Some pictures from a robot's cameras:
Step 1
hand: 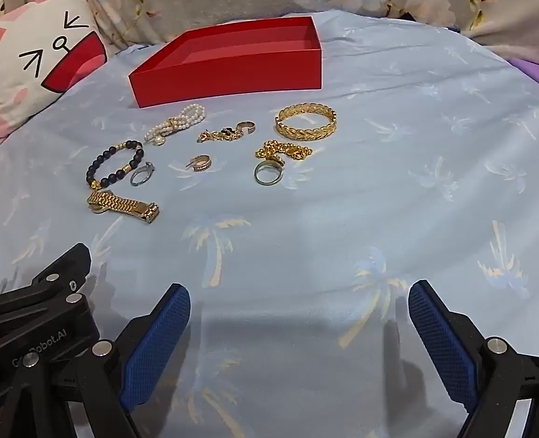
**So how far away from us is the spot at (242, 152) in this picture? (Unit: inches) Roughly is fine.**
The camera sees the spot at (242, 152) at a depth of 9 inches.

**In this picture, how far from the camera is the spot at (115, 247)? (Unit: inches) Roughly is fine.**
The image puts the spot at (115, 247) at a depth of 7 inches.

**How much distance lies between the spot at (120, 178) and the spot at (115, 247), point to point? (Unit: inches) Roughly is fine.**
The spot at (115, 247) lies at a distance from the spot at (120, 178) of about 3 inches.

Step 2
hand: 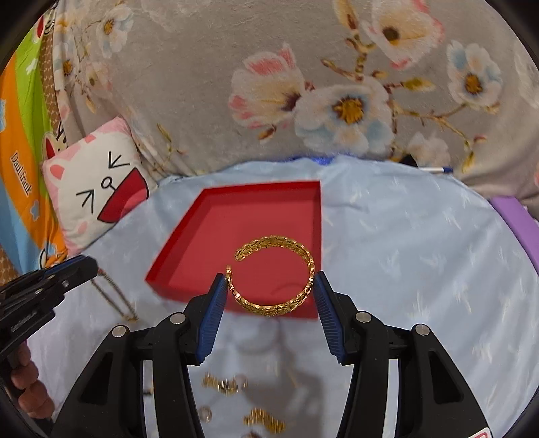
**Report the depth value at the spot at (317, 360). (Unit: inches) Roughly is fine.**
In this image, the depth of the spot at (317, 360) is roughly 7 inches.

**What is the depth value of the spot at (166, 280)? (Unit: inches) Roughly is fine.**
As far as I can tell, the spot at (166, 280) is 12 inches from the camera.

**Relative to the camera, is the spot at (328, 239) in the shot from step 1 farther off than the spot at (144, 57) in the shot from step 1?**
nope

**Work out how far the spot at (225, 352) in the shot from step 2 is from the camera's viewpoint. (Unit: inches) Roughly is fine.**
The spot at (225, 352) in the shot from step 2 has a depth from the camera of 8 inches.

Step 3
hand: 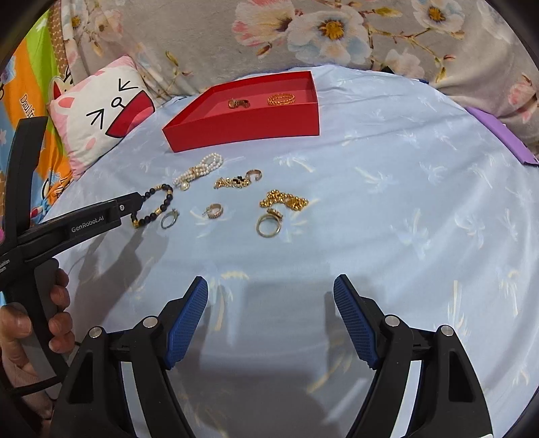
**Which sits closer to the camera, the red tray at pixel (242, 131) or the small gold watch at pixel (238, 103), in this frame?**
Of the two, the red tray at pixel (242, 131) and the small gold watch at pixel (238, 103), the one nearest the camera is the red tray.

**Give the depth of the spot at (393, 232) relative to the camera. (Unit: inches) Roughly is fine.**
The estimated depth of the spot at (393, 232) from the camera is 6 inches.

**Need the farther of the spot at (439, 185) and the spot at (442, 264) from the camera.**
Of the spot at (439, 185) and the spot at (442, 264), the more remote from the camera is the spot at (439, 185).

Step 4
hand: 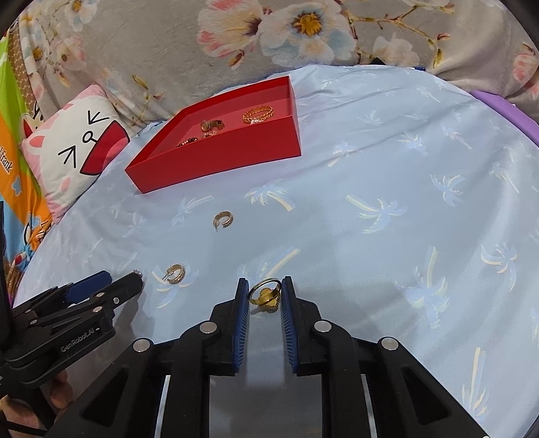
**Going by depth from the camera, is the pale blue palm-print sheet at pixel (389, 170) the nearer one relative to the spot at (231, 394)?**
nope

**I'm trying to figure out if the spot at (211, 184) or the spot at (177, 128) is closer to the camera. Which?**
For the spot at (211, 184) versus the spot at (177, 128), closer to the camera is the spot at (211, 184).

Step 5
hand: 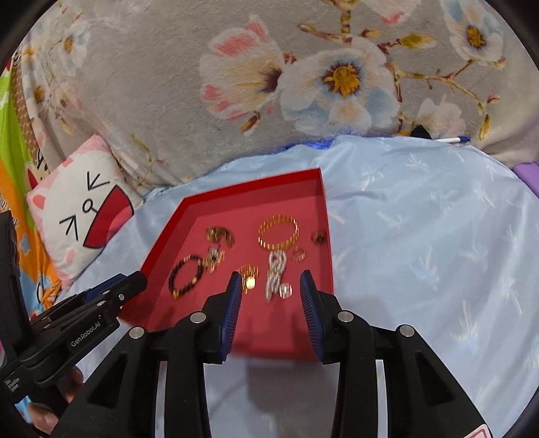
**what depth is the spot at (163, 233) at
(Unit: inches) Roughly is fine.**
The depth of the spot at (163, 233) is 11 inches.

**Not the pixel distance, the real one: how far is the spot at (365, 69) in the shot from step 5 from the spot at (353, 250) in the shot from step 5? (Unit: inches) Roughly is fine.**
The estimated distance from the spot at (353, 250) in the shot from step 5 to the spot at (365, 69) in the shot from step 5 is 12 inches.

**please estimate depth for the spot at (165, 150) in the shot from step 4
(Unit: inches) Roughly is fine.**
Seen from the camera, the spot at (165, 150) in the shot from step 4 lies at a depth of 14 inches.

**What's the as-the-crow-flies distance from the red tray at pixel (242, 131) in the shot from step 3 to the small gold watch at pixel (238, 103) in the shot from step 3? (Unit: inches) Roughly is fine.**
A straight line from the red tray at pixel (242, 131) in the shot from step 3 to the small gold watch at pixel (238, 103) in the shot from step 3 would be 7 inches long.

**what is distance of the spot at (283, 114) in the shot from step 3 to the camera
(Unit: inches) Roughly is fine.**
The spot at (283, 114) in the shot from step 3 appears at a camera distance of 10 inches.

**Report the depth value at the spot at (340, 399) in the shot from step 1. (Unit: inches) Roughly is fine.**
The spot at (340, 399) in the shot from step 1 lies at roughly 4 inches from the camera.

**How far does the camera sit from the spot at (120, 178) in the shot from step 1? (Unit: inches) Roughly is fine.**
The distance between the lens and the spot at (120, 178) in the shot from step 1 is 9 inches.

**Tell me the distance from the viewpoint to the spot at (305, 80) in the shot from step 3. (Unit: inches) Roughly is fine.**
The distance between the camera and the spot at (305, 80) in the shot from step 3 comes out to 15 inches.

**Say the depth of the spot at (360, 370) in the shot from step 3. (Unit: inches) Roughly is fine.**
The spot at (360, 370) in the shot from step 3 appears at a camera distance of 4 inches.

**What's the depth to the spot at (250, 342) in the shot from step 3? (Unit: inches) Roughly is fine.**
The camera is separated from the spot at (250, 342) in the shot from step 3 by 5 inches.

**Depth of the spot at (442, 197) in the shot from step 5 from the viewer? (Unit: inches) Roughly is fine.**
Measured from the camera, the spot at (442, 197) in the shot from step 5 is 8 inches away.

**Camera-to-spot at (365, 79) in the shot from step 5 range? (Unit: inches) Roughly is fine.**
The depth of the spot at (365, 79) in the shot from step 5 is 10 inches.

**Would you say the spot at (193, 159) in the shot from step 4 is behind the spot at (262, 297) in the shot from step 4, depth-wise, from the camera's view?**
yep

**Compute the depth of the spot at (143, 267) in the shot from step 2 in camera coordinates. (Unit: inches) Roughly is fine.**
In camera coordinates, the spot at (143, 267) in the shot from step 2 has a depth of 13 inches.

